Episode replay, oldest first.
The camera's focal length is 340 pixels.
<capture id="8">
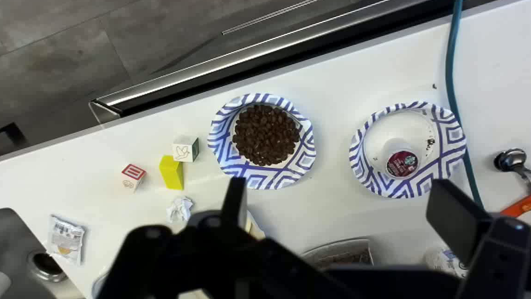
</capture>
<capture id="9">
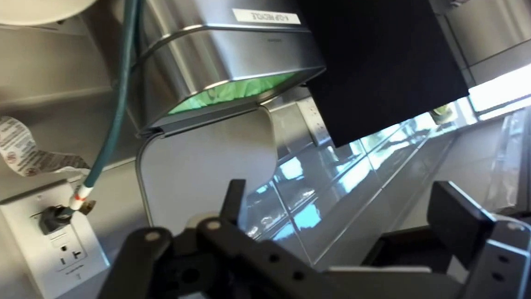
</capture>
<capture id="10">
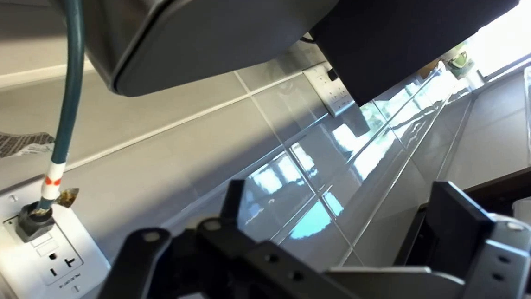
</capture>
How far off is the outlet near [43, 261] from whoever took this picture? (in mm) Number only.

286

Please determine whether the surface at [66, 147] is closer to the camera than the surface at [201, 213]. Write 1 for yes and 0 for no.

1

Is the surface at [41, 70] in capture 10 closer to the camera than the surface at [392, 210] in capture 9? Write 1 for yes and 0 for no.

1

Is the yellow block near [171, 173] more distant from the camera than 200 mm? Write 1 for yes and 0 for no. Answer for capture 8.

1

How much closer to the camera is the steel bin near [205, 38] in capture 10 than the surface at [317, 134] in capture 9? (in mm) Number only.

608

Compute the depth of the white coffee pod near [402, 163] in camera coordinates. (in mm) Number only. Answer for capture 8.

445

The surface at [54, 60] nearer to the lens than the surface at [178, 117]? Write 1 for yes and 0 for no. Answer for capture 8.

0

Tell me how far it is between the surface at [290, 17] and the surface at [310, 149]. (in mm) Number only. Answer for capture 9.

462

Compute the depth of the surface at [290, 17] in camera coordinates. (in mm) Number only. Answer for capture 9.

369

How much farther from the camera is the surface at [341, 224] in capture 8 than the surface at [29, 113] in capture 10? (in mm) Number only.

194

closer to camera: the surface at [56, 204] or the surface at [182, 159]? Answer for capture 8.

surface at [182, 159]

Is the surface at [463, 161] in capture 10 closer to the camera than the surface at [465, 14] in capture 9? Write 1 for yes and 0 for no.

0

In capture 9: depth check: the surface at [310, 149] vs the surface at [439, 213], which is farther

surface at [310, 149]

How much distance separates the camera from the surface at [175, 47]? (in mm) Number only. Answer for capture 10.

224

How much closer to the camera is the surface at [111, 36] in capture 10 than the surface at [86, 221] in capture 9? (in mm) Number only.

185

